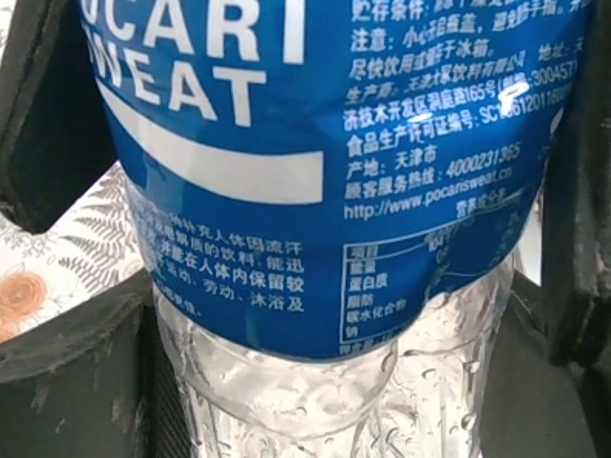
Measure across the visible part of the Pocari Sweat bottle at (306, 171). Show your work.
Physical size: about 5.0 cm
Edge pixels: (125, 171), (543, 171)
Apparent size = 543 - 125 = 418 px
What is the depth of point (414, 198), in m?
0.064
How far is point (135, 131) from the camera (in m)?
0.067
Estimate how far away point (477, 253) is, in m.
0.075
